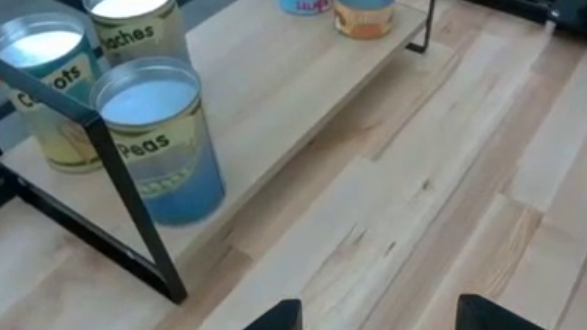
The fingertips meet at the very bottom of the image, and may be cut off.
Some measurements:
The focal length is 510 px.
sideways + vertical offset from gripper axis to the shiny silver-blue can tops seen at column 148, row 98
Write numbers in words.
Left by twelve centimetres; up by three centimetres.
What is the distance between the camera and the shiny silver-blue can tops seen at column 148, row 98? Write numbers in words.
Thirty-one centimetres.
